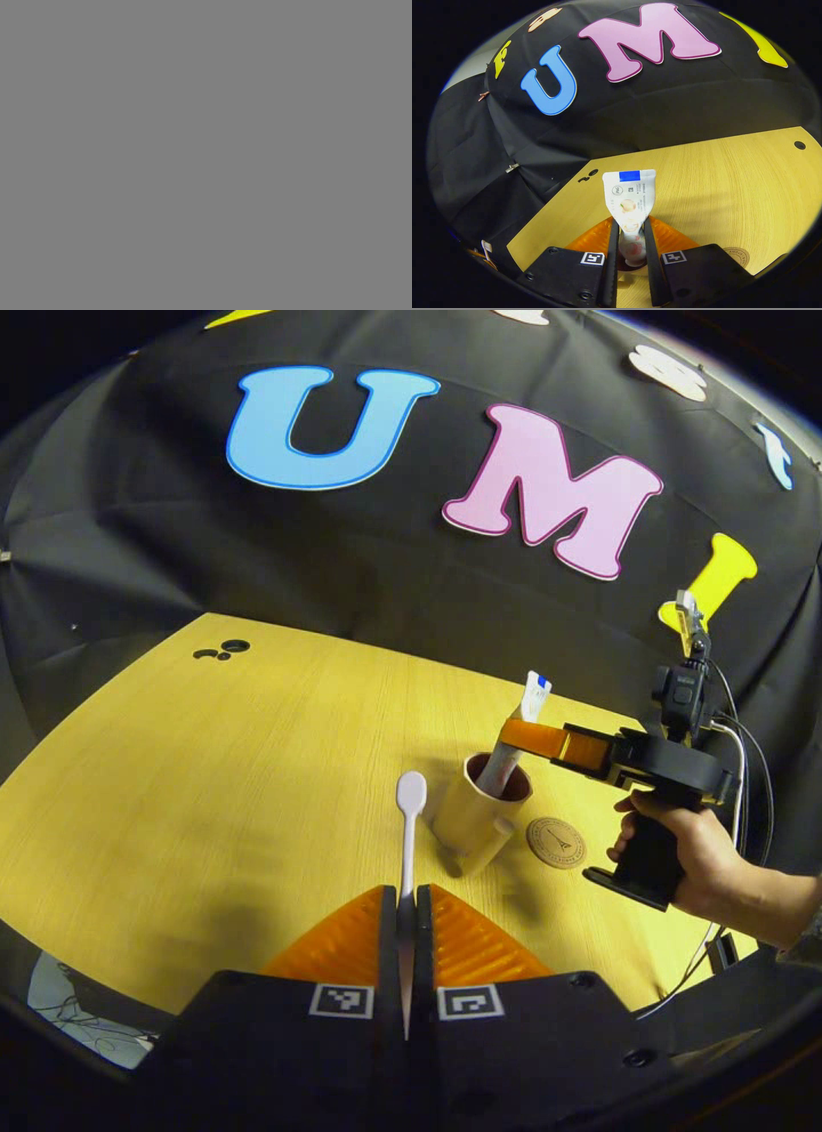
Of the spot at column 720, row 221 and the tube seen at column 630, row 199, which sits deeper in the scene?
spot at column 720, row 221
The spot at column 562, row 155 is how far from the camera in cm?
73.2
Depth to the spot at column 623, row 82, please. In cm, please.
38.8
